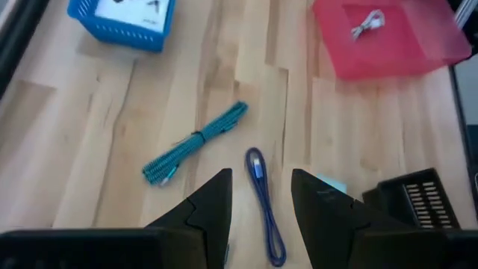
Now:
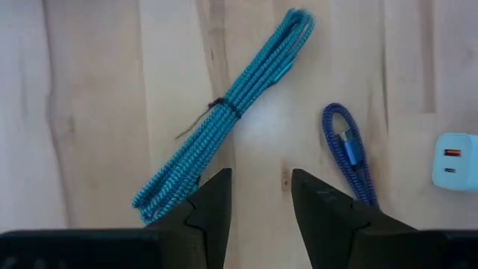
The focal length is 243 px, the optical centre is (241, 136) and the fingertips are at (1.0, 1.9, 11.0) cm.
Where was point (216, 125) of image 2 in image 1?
[193, 142]
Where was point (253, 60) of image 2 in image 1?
[216, 117]
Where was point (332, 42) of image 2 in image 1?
[257, 118]
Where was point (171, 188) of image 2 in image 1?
[164, 164]
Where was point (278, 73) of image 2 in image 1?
[227, 126]
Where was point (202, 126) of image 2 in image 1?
[186, 141]
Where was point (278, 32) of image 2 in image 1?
[230, 108]
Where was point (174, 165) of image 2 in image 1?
[168, 155]
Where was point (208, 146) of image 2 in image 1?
[187, 150]
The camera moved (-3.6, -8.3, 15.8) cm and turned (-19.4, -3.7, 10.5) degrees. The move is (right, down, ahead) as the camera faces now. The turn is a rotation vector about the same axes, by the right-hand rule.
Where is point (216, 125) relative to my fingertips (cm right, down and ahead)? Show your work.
Same point in image 1: (193, 142)
Lens distortion: small
With the camera's turn undone = (193, 142) rotated by (19.4, 3.7, -10.5) degrees = (202, 66)
Disparity in y = 66 − 125 = -59 px
Pixels from centre = 66 − 136 = -70 px
Depth = (focal length × move down − pixels from centre × move ahead) / disparity = (243 × (-8.3) − (-70) × 15.8) / (-59) = (-2016.9 − (-1106)) / (-59) = -910.9 / (-59) = 15.4 cm
Right of the camera = (x − centre x) × depth / focal length = (216 − 241) × 15.4 / 243 = -1.6 cm
Down from the camera = (y − centre y) × depth / focal length = (125 − 136) × 15.4 / 243 = -0.7 cm
From the fingertips = (right, down, depth) − fingertips = (-1.6, -0.7, 15.4) − (1.0, 1.9, 11.0) = (-2.6, -2.6, 4.4) cm
Between the fingers? no
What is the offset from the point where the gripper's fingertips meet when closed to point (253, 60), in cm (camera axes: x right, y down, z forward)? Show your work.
Same point in image 1: (216, 117)
Lens distortion: small
With the camera's turn undone = (216, 117) rotated by (19.4, 3.7, -10.5) degrees = (219, 33)
Disparity in x = 219 − 253 = -34 px
Pixels from centre = 219 − 241 = -22 px
Depth = (focal length × move right − pixels from centre × move ahead) / disparity = (243 × (-3.6) − (-22) × 15.8) / (-34) = (-874.8 − (-347.6)) / (-34) = -527.2 / (-34) = 15.5 cm
Right of the camera = (x − centre x) × depth / focal length = (253 − 241) × 15.5 / 243 = 0.8 cm
Down from the camera = (y − centre y) × depth / focal length = (60 − 136) × 15.5 / 243 = -4.8 cm
From the fingertips = (right, down, depth) − fingertips = (0.8, -4.8, 15.5) − (1.0, 1.9, 11.0) = (-0.2, -6.7, 4.5) cm
Between the fingers? no
